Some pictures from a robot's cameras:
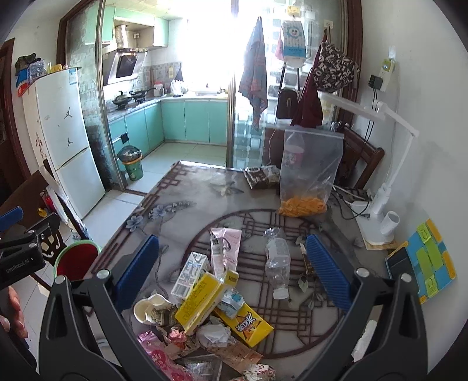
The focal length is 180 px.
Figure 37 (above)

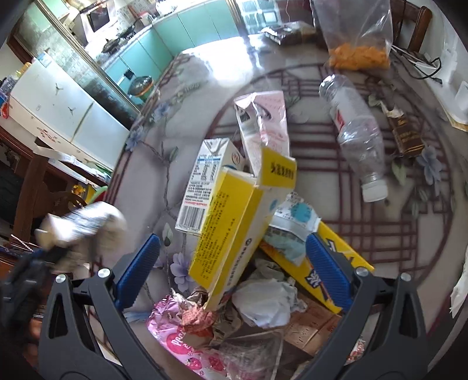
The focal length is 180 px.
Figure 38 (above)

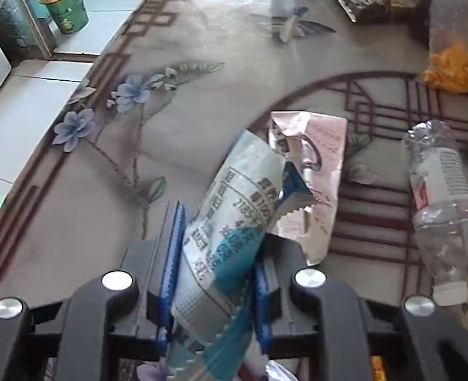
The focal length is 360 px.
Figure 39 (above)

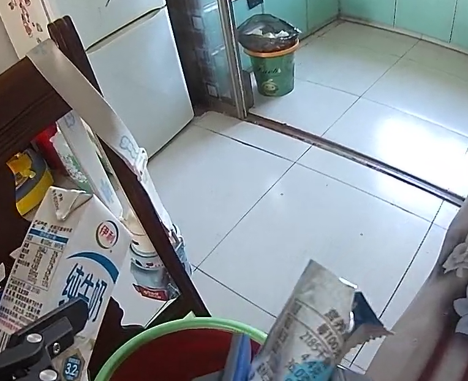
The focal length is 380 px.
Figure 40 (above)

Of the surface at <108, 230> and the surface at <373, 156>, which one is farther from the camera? The surface at <373, 156>.
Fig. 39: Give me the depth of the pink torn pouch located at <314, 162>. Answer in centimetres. Approx. 30.9 centimetres.
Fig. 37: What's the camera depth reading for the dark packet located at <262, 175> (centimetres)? Approx. 66.1 centimetres.
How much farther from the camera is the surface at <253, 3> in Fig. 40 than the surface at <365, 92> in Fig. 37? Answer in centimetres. 115.5 centimetres.
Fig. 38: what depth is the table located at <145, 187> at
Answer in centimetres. Approx. 28.5 centimetres.
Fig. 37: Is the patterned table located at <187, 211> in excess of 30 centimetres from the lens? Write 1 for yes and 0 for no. 1
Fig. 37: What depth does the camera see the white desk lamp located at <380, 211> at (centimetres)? Approx. 48.0 centimetres.
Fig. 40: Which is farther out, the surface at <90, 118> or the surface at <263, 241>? The surface at <263, 241>.
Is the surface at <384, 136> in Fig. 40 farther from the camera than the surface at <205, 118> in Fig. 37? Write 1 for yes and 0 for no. 0
